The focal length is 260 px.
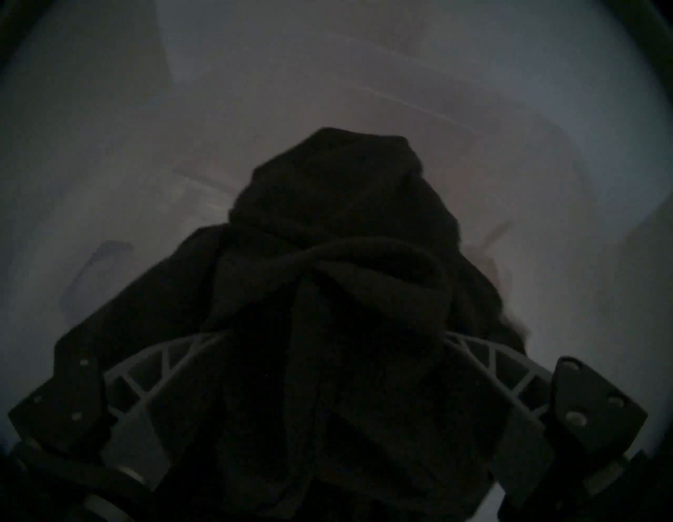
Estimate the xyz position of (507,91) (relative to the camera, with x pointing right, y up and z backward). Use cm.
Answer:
(23.4, 22.2, -29.3)

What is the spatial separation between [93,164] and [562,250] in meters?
0.902

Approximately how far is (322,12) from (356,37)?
59 mm

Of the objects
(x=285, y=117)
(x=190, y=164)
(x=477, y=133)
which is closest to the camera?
(x=477, y=133)

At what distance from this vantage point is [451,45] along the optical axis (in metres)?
0.280

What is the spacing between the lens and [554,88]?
0.842 feet

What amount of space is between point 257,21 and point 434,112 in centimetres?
30.8

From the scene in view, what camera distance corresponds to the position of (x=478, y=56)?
0.276m

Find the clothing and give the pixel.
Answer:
(339, 236)

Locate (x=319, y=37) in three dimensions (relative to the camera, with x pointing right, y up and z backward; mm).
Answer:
(-19, 321, -333)

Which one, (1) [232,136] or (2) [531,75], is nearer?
(2) [531,75]

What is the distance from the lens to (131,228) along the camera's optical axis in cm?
33.8

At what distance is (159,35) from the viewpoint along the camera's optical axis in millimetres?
384

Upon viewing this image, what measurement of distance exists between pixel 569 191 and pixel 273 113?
21.19 inches

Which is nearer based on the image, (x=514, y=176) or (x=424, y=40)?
(x=424, y=40)

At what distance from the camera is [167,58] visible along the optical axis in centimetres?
43.5

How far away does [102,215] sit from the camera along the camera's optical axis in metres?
0.345

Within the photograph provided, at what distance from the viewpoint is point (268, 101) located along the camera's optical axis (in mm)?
455
